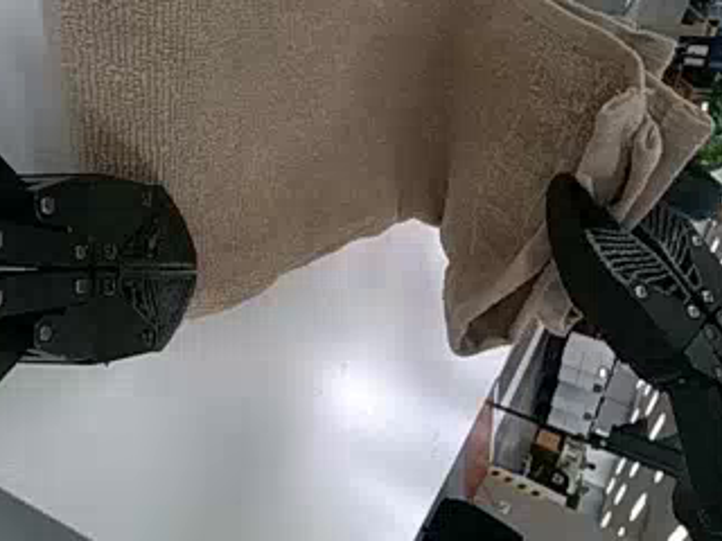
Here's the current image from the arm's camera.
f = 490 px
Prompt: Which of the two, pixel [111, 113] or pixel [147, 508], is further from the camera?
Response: Pixel [147, 508].

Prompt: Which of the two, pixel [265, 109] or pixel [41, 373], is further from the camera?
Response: Pixel [265, 109].

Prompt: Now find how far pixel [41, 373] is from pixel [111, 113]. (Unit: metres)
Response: About 0.099 m.

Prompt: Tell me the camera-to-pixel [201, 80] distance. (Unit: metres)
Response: About 0.191 m.

